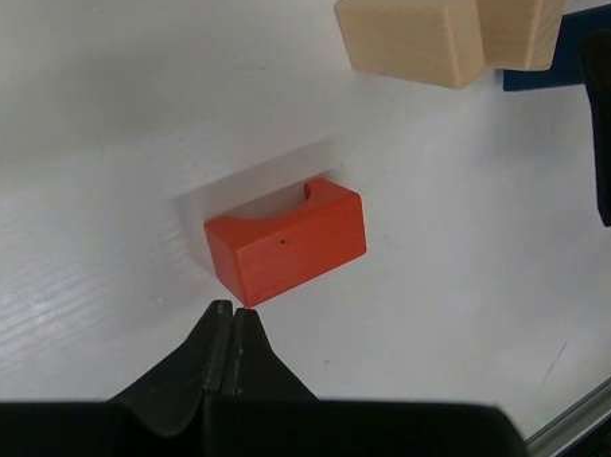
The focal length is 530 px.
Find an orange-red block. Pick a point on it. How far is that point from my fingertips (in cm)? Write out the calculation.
Where the fingertips would meet: pixel (232, 316), depth ~ 14.9 cm
Orange-red block: pixel (268, 256), depth ~ 20.6 cm
Ahead = object depth - fingertip depth = 20.6 - 14.9 = 5.7 cm
Right of the fingertips ~ 1.1 cm
Down from the fingertips ~ -1.7 cm
Distance = sqrt(ahead**2 + right**2 + down**2) = sqrt(5.7**2 + 1.1**2 + (-1.7)**2) = 6.0 cm
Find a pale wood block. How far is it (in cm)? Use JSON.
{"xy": [420, 36], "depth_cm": 18.2}
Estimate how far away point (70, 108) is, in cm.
18.1
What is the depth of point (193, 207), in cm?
21.6
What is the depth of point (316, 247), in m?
0.215
